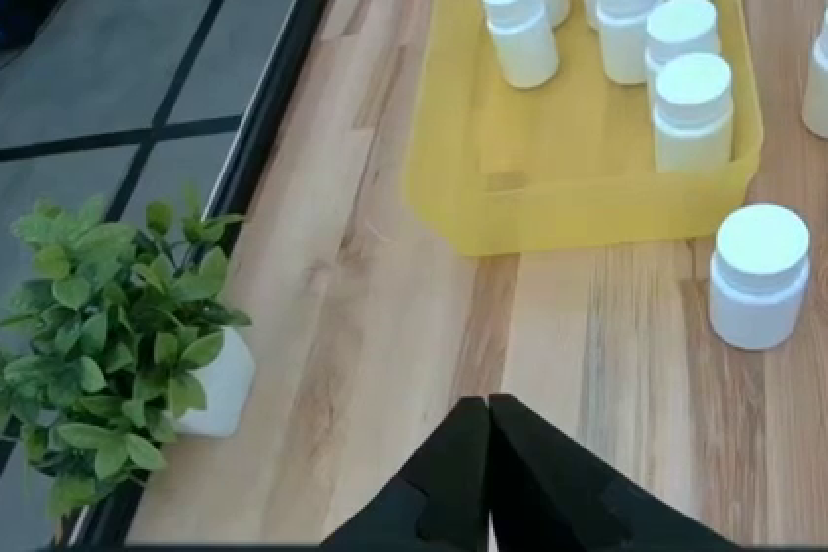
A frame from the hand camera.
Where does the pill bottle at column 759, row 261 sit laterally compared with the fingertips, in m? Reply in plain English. In the left-right direction, the pill bottle at column 759, row 261 is displaced from the claw by 0.123 m right.
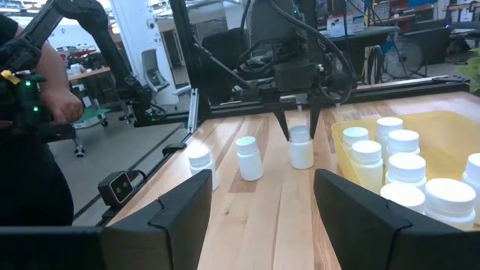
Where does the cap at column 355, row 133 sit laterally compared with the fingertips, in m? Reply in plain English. In the left-right direction, the cap at column 355, row 133 is displaced from the claw by 0.158 m right.
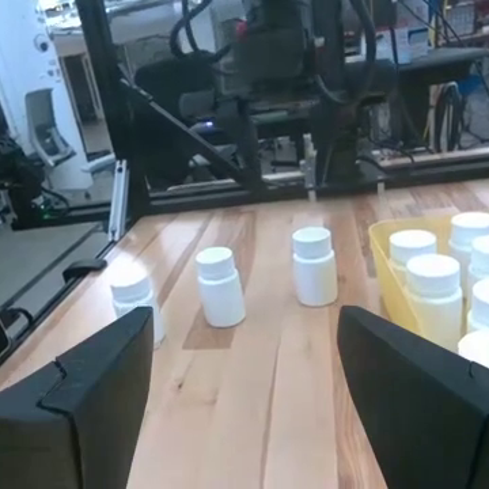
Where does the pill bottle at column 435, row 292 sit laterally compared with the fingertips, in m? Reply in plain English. In the left-right direction, the pill bottle at column 435, row 292 is displaced from the claw by 0.151 m right.
